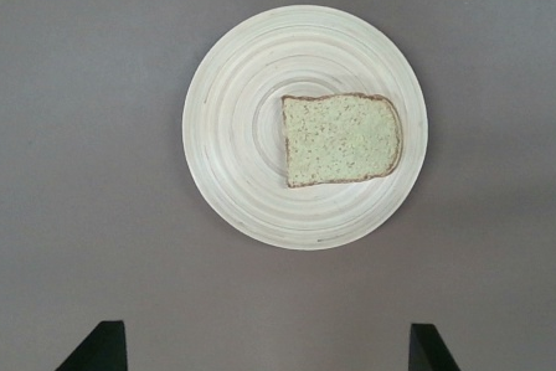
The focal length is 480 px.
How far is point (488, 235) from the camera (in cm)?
64.4
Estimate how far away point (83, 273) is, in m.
0.681
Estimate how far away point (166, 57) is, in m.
0.631
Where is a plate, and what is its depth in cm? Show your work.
Location: (292, 50)
Edges: (183, 127), (427, 127)
Size in pixels = 427 - 183 = 244 px
Physical size ≈ 30.3 cm
Depth = focal length · physical size / size in pixels = 480 · 30.3 / 244 = 59.6 cm
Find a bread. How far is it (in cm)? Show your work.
Location: (341, 137)
Edges: (285, 141), (400, 134)
Size in pixels = √((400 - 285)² + (141 - 134)²) = 115 px
Physical size ≈ 14.4 cm
Depth = focal length · physical size / size in pixels = 480 · 14.4 / 115 = 60.1 cm
